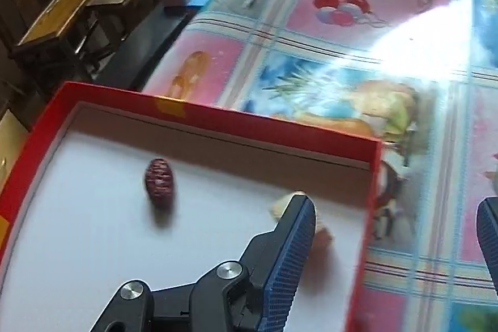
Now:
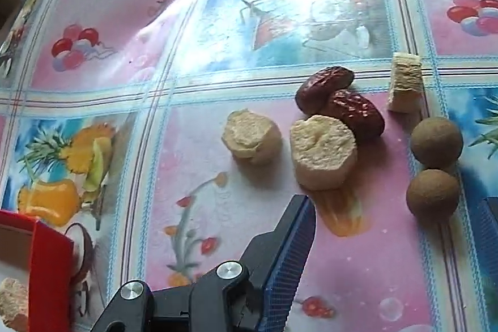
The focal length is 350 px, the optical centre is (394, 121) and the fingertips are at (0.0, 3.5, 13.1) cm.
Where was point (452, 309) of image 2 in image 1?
out of view
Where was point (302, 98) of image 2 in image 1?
out of view
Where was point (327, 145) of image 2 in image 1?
out of view
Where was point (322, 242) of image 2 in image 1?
out of view
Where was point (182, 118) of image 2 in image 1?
[486, 97]
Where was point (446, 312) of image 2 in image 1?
out of view
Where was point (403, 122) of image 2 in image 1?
out of view
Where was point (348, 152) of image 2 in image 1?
out of view
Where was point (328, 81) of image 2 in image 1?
out of view
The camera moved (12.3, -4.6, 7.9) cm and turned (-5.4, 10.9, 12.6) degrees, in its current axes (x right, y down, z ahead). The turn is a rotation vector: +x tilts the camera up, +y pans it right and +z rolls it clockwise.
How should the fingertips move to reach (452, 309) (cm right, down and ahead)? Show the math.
Match in image 1: out of view, so can't triangulate
Depth by eye ≈ 12.3 cm
Right of the camera ≈ 2.3 cm
Down from the camera ≈ 7.5 cm
Offset = (right, down, depth) − fingertips = (2.3, 7.5, 12.3) − (0.0, 3.5, 13.1) = (2.3, 4.0, -0.8) cm
If I closed now, would that point be between the fingertips? no
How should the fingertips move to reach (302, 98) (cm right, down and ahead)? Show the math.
Match in image 1: out of view, so can't triangulate
Depth by eye ≈ 15.7 cm
Right of the camera ≈ -4.3 cm
Down from the camera ≈ -1.0 cm
Offset = (right, down, depth) − fingertips = (-4.3, -1.0, 15.7) − (0.0, 3.5, 13.1) = (-4.3, -4.5, 2.6) cm
If I closed now, would that point be between the fingertips? no
